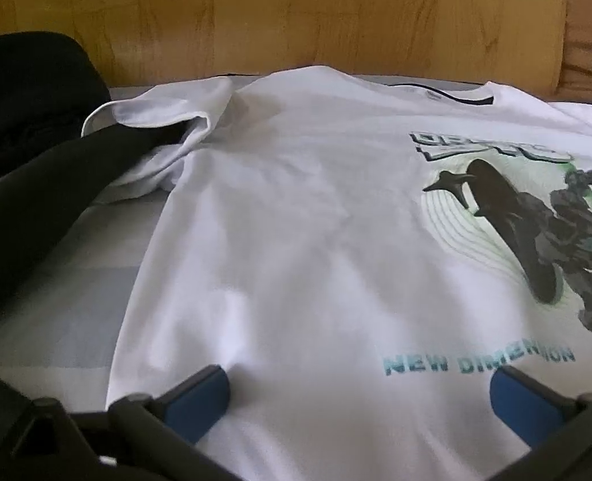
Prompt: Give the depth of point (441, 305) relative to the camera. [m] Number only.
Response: 0.162

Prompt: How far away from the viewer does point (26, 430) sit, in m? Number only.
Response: 0.071

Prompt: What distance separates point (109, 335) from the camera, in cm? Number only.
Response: 16.8

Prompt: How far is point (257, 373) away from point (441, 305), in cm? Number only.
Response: 7.8

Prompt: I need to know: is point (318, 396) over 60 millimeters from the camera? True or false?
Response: True

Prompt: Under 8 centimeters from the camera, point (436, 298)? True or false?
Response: False

